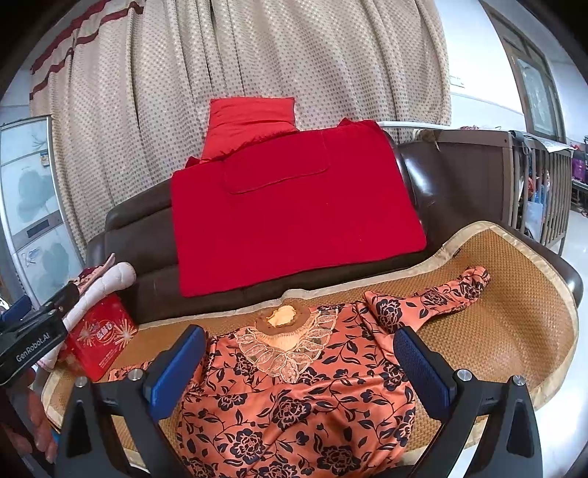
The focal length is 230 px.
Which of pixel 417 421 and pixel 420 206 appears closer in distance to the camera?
pixel 417 421

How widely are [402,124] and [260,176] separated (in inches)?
28.19

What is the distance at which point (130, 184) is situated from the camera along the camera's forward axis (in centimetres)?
89.7

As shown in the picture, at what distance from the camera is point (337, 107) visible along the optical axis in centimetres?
91.8

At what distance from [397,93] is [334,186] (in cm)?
73.8

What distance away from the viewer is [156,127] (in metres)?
0.816

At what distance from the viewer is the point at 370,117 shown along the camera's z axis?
0.908 m

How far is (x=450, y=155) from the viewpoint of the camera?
76.4cm

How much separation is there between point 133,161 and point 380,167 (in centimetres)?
115.7

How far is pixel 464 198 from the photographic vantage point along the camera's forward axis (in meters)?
0.686

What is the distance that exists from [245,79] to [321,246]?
93.3 cm

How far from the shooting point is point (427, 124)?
82.7 cm

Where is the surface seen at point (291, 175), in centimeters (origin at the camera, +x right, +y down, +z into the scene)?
(-1.9, -27.4, 72.5)

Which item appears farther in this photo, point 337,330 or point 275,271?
point 275,271

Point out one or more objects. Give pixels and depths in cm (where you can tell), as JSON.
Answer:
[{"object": "brown sofa", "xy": [140, 257], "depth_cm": 74.8}, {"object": "woven mat", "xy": [515, 331]}]

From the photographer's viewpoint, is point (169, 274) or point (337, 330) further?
point (169, 274)

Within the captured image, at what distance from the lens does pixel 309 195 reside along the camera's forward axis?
71.1 centimetres

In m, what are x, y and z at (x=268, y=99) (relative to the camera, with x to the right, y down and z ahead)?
(-0.138, -0.758, 0.885)
